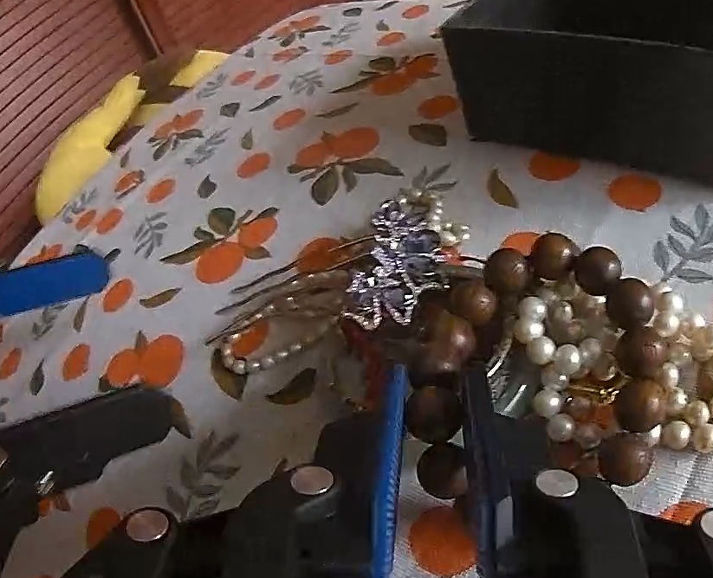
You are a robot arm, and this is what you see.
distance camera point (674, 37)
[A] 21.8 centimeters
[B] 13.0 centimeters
A
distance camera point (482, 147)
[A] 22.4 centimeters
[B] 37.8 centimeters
A
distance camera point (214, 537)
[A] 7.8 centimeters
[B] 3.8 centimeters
A
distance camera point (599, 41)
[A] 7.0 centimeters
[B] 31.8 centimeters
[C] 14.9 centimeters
C
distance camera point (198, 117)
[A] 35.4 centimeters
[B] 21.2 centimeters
A
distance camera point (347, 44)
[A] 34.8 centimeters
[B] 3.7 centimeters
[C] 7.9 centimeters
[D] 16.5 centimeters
A
